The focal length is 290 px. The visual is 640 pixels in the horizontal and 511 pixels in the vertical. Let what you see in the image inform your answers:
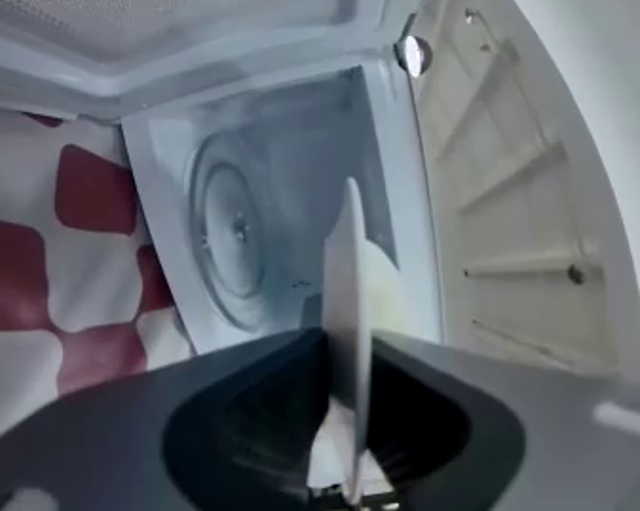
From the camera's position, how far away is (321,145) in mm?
453

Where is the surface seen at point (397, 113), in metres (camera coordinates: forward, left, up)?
(0.196, -0.060, 0.107)

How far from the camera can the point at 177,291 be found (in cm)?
27.3

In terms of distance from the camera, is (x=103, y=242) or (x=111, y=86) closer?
(x=111, y=86)

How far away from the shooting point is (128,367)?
0.217 m

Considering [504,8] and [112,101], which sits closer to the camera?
[112,101]

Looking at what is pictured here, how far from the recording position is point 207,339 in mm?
299

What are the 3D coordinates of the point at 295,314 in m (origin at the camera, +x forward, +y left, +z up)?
(0.440, 0.037, -0.090)

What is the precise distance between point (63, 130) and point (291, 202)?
365 millimetres

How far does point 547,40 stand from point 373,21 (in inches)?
70.23

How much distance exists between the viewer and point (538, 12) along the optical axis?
39.86 inches

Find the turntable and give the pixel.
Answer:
(225, 236)

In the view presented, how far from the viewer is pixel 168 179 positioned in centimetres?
24.2

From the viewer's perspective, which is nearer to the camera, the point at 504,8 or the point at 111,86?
the point at 111,86

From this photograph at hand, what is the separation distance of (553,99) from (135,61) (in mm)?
1834

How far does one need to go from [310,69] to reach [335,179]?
295mm

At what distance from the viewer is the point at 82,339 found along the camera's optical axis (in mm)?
177

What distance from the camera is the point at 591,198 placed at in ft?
3.658
